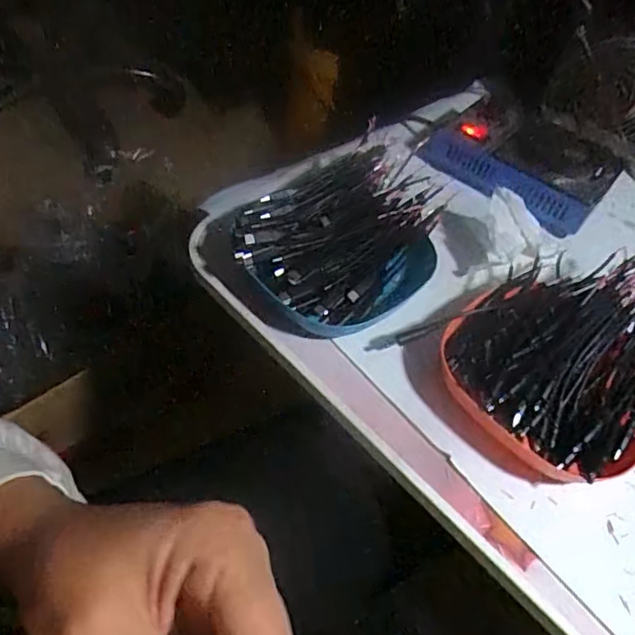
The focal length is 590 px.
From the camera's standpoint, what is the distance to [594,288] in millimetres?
431

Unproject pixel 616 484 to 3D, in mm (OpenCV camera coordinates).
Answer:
(187, 105, 389)

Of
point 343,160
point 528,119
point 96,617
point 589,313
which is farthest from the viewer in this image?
point 528,119

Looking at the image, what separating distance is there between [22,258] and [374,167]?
0.497 metres

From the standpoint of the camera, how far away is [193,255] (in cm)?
46.1

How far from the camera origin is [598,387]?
396 mm

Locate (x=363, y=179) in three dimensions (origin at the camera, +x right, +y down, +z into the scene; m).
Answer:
(0.037, -0.111, 0.474)

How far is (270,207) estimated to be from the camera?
0.444 meters

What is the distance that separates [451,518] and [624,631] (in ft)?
0.338

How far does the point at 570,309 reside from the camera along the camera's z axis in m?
0.418

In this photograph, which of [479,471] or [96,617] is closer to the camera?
[96,617]

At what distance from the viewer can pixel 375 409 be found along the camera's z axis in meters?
0.393

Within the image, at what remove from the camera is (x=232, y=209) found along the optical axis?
0.477m

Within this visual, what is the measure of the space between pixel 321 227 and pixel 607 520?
264 mm

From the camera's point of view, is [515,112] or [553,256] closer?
[553,256]

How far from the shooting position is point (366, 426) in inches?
15.21

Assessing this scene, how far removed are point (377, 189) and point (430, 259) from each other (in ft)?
0.233

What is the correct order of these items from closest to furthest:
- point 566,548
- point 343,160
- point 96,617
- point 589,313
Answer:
1. point 96,617
2. point 566,548
3. point 589,313
4. point 343,160

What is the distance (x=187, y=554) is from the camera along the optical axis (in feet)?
0.615

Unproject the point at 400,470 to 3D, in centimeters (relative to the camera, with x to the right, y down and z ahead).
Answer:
(5.1, 9.5, 37.9)

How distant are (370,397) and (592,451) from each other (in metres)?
0.140

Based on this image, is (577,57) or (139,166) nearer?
(577,57)

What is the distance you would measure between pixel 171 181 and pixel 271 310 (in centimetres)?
50.6
